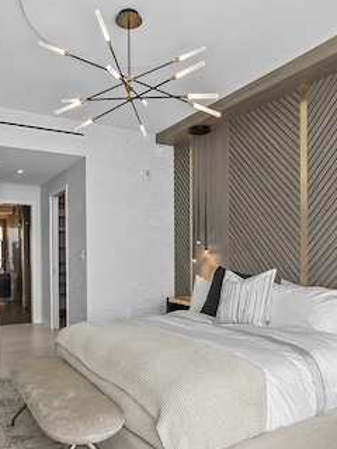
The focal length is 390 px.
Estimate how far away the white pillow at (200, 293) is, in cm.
410.2
